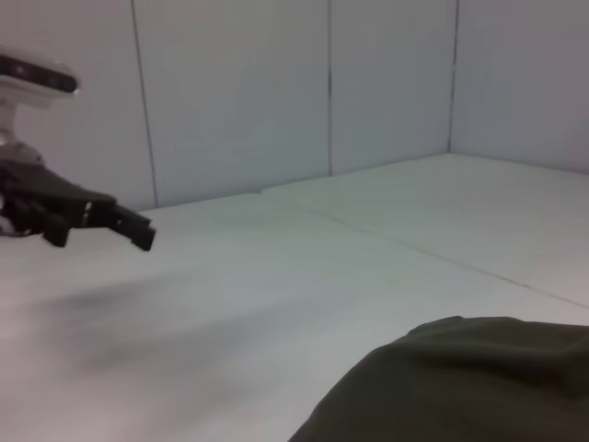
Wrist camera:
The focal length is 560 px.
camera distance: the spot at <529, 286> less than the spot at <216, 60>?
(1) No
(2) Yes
(2) Yes
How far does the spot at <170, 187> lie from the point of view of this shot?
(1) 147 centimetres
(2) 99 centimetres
(2) 99 centimetres
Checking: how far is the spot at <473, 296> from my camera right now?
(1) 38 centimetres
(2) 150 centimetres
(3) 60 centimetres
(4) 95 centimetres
(3) 60 centimetres
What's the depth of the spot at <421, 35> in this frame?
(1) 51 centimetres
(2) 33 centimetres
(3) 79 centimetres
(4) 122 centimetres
(4) 122 centimetres
